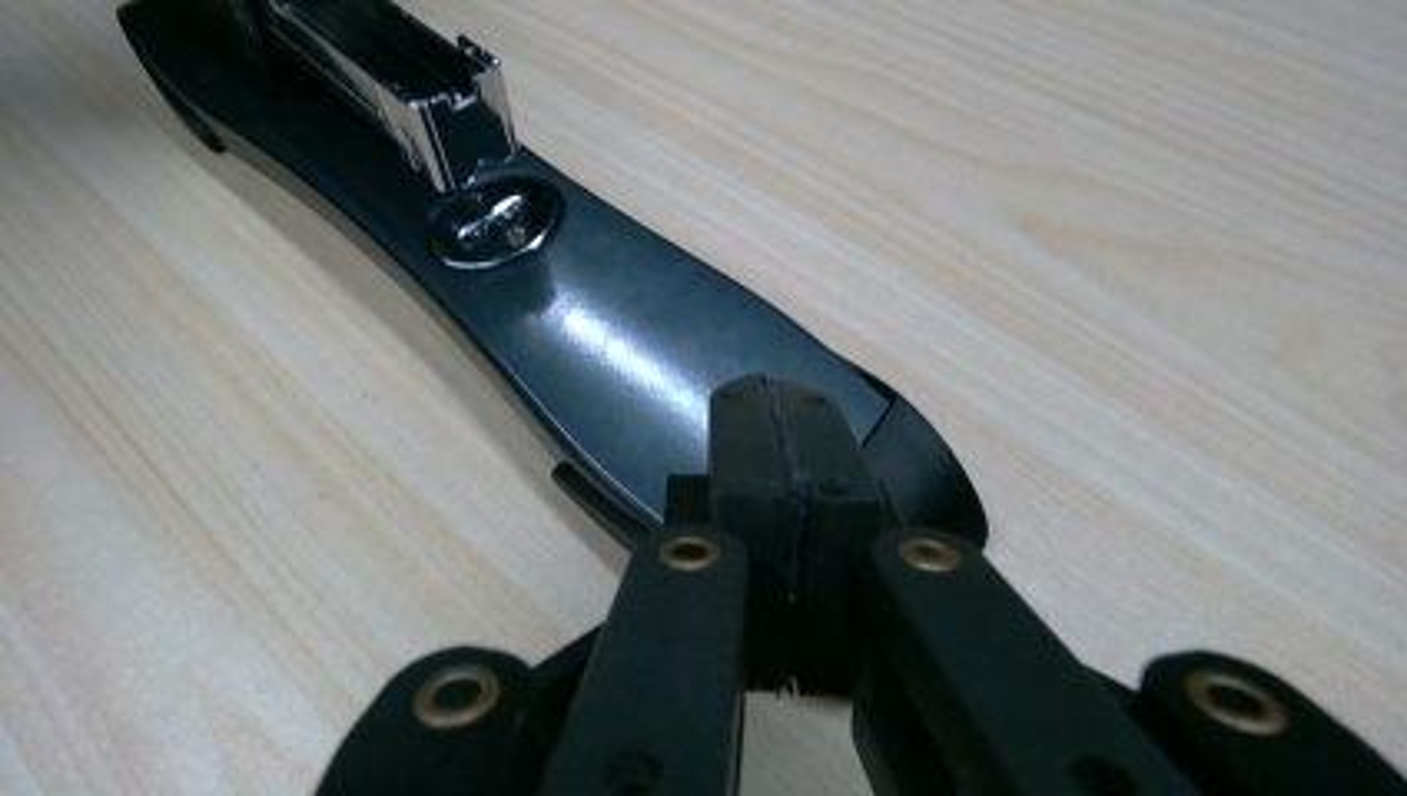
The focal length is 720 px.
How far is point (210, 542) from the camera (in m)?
0.123
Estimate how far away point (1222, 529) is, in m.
0.126
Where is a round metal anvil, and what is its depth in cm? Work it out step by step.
Location: (492, 220)
Edges: (433, 242), (557, 204)
Size in the image = √((557 - 433)² + (242 - 204)²) = 130 px
Real size ≈ 2.5 cm
Distance = focal length · real size / size in the image = 720 · 2.5 / 130 = 13.8 cm
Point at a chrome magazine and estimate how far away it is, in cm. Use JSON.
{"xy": [399, 77], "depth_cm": 12.2}
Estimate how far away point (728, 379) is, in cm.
12.3
